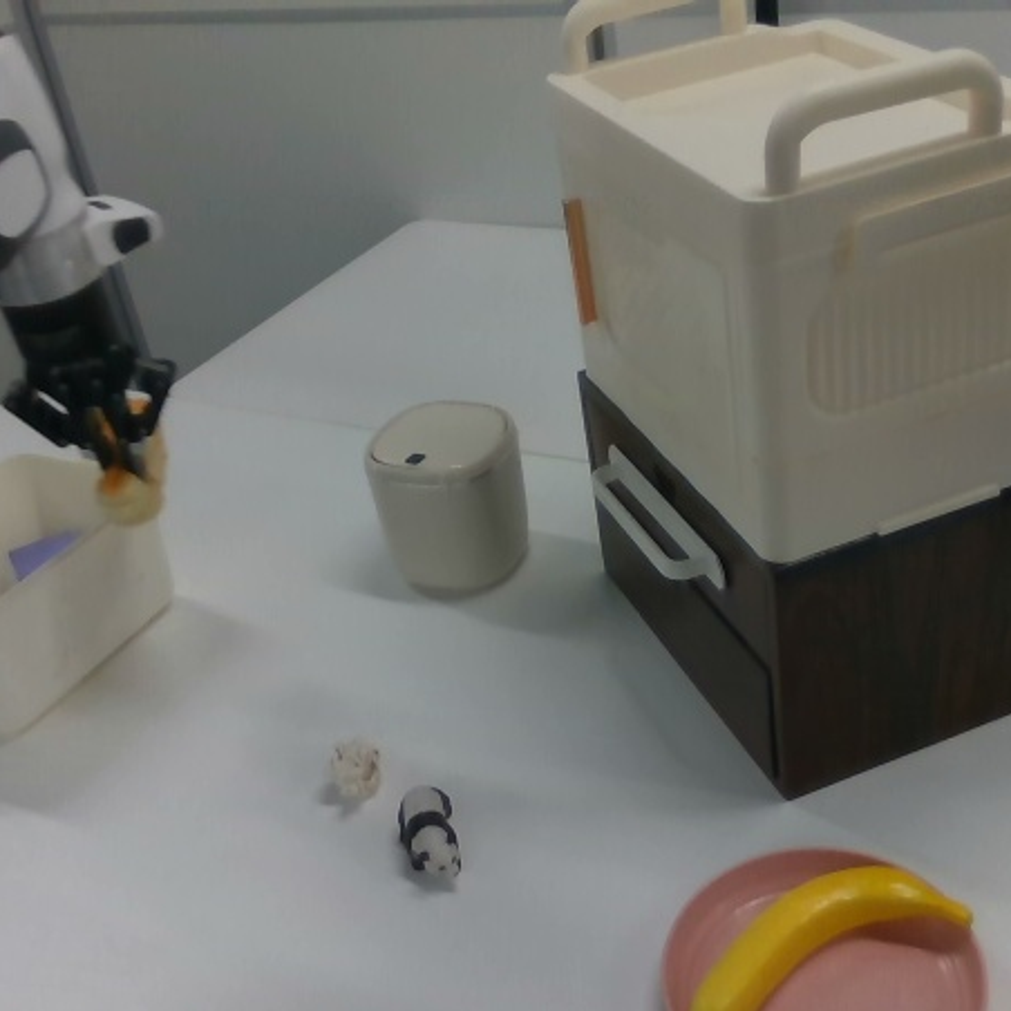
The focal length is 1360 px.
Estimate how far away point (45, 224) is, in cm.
93.0
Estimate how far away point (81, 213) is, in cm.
95.6
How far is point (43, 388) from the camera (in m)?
1.04
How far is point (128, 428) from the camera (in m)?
1.06
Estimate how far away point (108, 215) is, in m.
0.98
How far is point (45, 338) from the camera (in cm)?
98.2
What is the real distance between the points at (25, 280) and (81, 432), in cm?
15.3
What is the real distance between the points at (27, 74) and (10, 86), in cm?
2.4
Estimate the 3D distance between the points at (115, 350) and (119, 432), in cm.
7.4
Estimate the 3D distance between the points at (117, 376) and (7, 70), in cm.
23.9
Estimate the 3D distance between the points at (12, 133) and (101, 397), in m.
0.23
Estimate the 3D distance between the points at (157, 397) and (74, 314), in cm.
9.5
